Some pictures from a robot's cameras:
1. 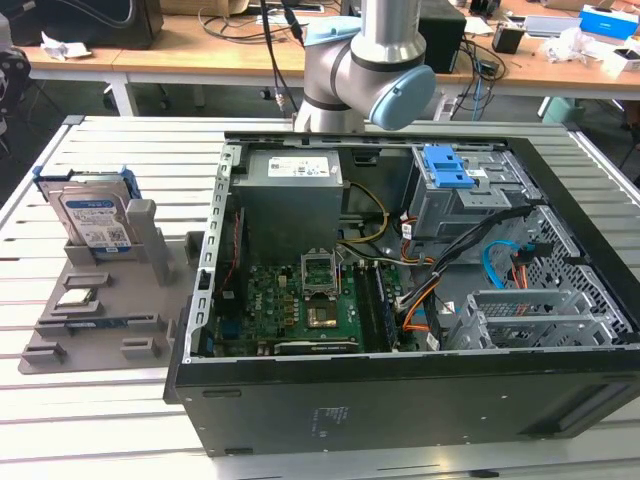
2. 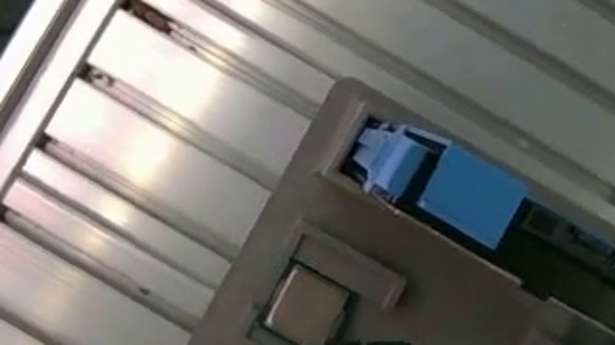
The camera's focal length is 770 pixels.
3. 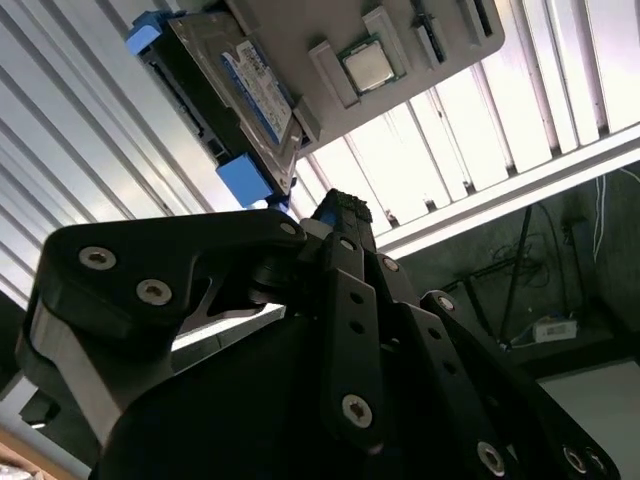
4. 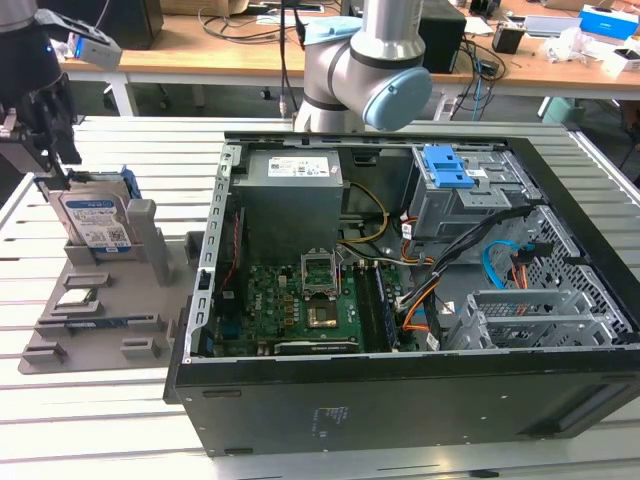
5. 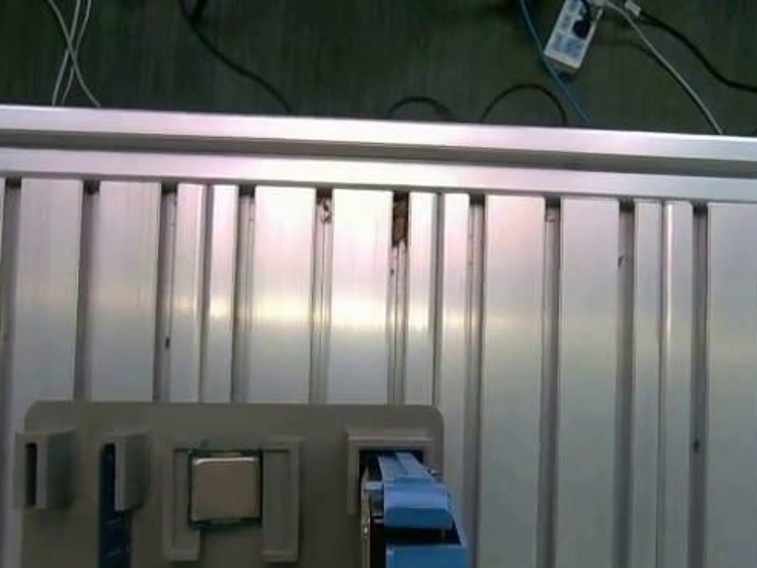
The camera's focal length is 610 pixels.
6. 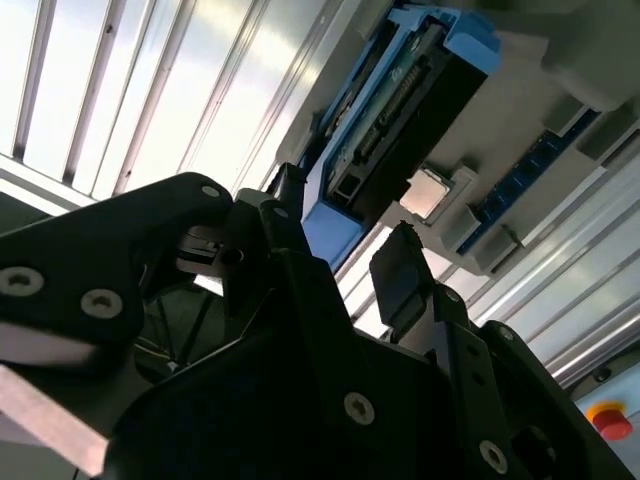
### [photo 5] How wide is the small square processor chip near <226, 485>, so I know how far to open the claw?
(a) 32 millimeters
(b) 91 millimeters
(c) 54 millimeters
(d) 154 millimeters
a

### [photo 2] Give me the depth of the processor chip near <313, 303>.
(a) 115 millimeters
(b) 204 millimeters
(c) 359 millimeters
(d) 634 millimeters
c

